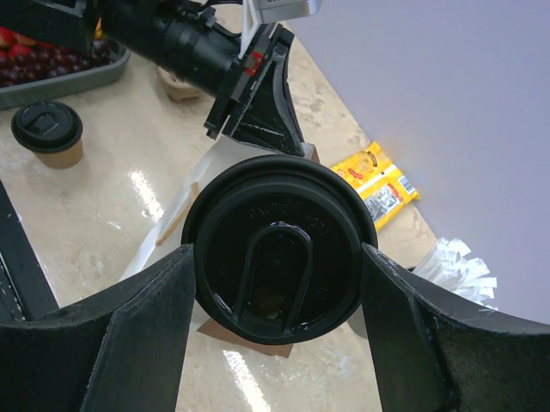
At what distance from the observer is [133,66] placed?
68.6 cm

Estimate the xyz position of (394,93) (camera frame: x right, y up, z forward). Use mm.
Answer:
(237, 250, 711)

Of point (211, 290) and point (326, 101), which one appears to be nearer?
point (211, 290)

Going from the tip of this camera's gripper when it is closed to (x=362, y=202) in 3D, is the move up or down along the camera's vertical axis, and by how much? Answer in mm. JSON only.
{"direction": "up", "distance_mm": 22}

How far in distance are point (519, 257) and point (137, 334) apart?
735 mm

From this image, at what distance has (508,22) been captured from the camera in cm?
50.4

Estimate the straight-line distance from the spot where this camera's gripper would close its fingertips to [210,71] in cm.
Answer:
19.2

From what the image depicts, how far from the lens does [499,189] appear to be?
2.010 ft

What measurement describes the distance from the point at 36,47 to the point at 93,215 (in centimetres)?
32.4

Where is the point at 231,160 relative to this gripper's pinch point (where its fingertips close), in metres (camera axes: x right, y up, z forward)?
(-0.048, 0.068, 0.181)

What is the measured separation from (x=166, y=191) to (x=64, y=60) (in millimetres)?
284

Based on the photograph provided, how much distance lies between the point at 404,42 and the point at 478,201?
0.341 metres

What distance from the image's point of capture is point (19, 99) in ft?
1.845

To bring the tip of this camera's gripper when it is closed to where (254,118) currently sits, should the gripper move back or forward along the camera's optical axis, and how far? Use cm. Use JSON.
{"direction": "forward", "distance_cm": 17.0}

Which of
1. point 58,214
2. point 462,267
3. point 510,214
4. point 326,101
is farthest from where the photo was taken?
point 326,101

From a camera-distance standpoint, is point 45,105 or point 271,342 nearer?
point 271,342

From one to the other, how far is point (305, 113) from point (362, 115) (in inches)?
5.44

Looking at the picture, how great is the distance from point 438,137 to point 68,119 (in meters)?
0.654

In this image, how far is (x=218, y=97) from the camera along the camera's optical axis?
0.925ft

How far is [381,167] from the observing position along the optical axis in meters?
0.748

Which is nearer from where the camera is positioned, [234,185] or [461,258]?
[234,185]

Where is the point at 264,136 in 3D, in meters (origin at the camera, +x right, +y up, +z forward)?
(-0.017, 0.074, 0.335)

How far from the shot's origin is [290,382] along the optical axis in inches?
21.98

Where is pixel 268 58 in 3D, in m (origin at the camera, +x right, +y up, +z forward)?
(-0.010, 0.118, 0.261)

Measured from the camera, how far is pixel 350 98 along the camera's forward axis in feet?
2.664

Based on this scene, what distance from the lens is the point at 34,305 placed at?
19.22 inches

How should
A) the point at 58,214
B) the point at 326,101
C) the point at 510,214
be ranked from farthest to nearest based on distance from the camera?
the point at 326,101 → the point at 510,214 → the point at 58,214
